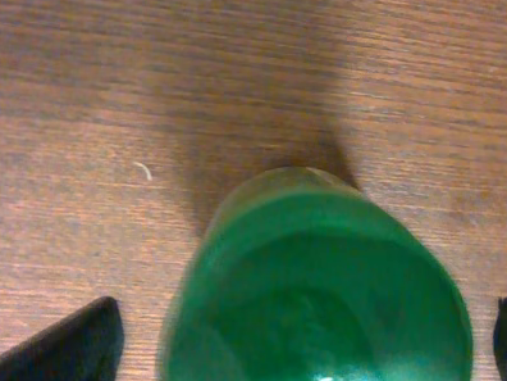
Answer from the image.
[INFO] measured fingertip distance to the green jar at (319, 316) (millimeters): 17
